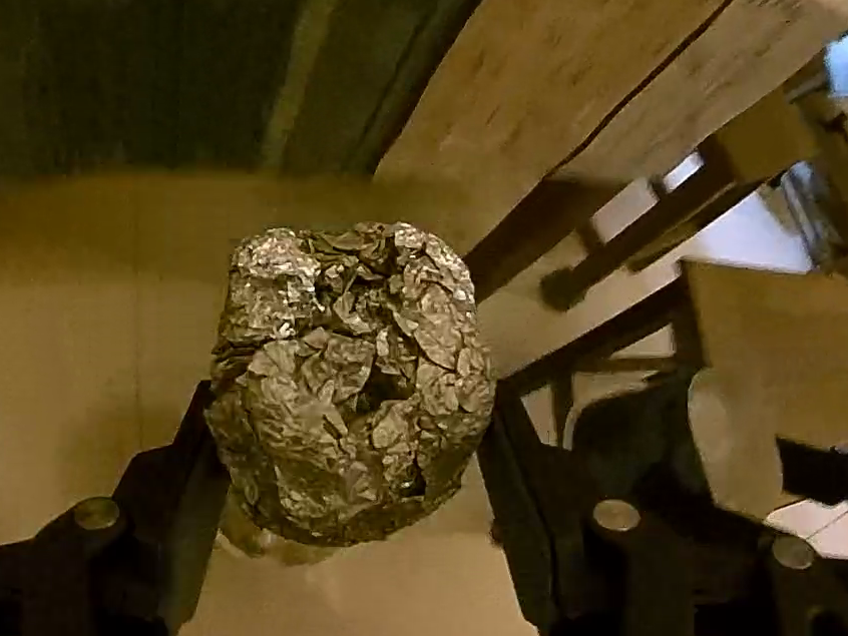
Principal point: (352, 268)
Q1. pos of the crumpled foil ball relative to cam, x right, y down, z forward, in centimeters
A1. (-0.1, 2.3, 9.6)

